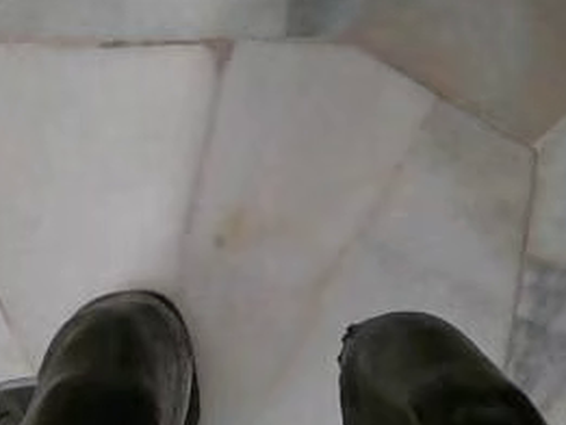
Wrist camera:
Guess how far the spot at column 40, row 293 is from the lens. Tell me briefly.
24.6 inches or so.
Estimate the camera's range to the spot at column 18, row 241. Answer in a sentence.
That's 24.6 inches.
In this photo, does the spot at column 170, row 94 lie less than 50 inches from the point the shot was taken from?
yes
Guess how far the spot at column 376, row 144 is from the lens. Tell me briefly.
Depth: 25.8 inches.
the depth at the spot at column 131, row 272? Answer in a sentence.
The depth is 24.9 inches.
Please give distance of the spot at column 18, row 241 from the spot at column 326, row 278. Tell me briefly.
About 8.9 inches, straight-line.
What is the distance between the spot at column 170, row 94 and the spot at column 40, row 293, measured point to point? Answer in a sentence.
I get 6.8 inches.
